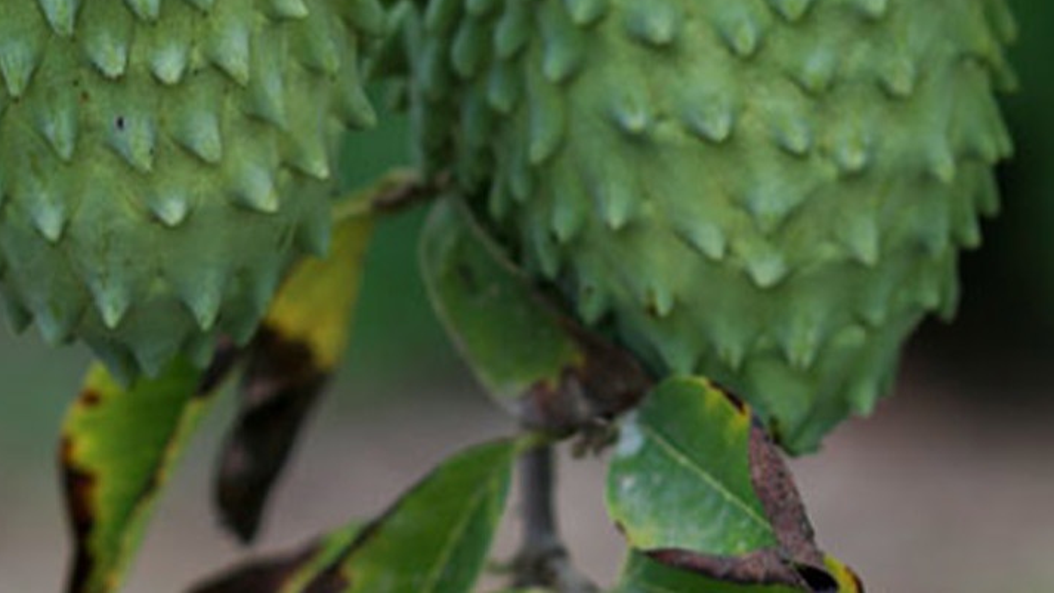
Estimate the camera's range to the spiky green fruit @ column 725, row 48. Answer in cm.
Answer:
56.5
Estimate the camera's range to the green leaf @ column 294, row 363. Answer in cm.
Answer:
67.4
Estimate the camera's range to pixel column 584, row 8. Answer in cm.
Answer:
56.7
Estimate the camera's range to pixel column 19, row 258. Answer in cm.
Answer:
53.0
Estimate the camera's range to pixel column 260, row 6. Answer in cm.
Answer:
52.4
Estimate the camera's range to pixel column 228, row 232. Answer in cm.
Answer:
53.2
